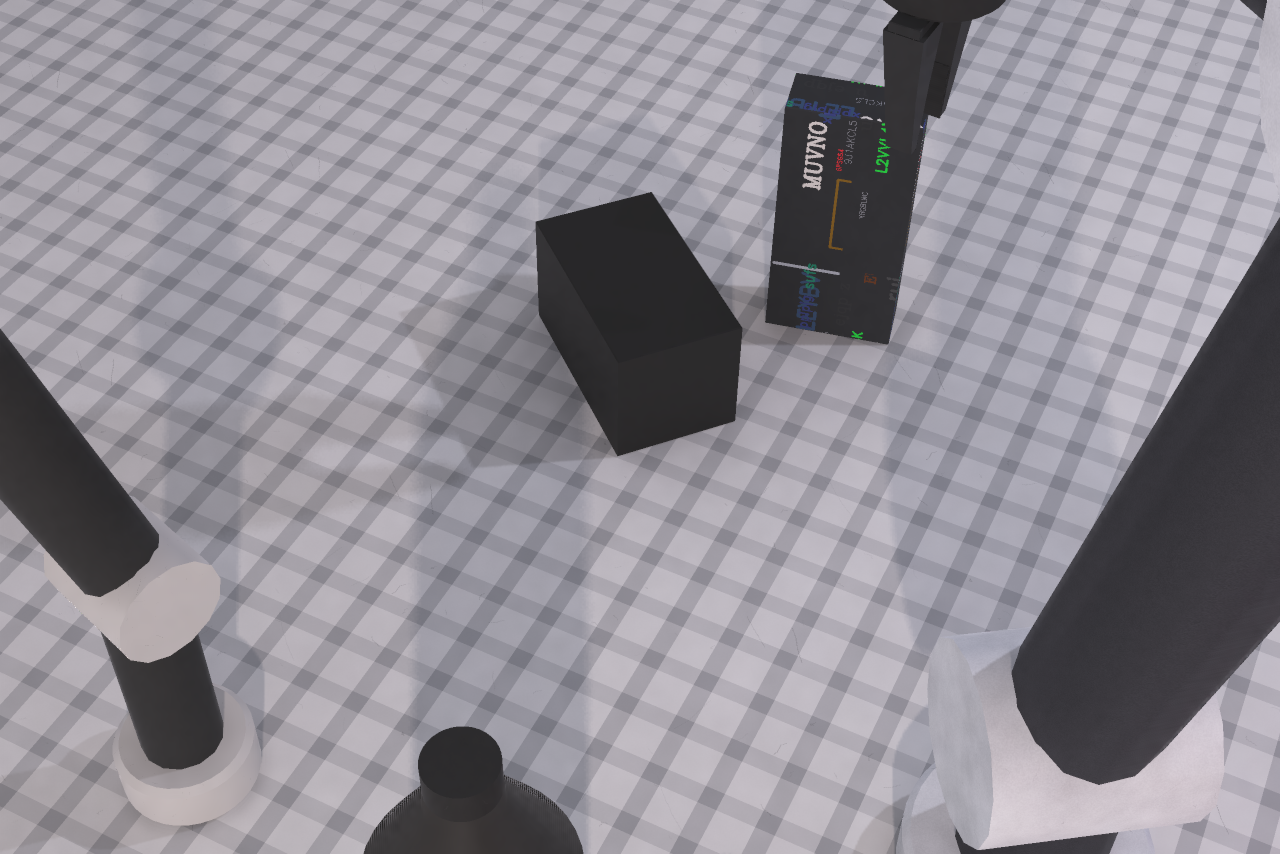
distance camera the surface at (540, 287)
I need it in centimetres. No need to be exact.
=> About 121 cm.
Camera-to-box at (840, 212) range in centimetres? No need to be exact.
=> About 114 cm.
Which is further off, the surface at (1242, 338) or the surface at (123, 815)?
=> The surface at (123, 815).
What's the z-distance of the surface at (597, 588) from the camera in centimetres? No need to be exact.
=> About 106 cm.
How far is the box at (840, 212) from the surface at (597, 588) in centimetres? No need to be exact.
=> About 30 cm.
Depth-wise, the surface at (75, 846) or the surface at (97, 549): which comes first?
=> The surface at (97, 549).
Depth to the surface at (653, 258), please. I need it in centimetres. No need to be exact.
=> About 114 cm.
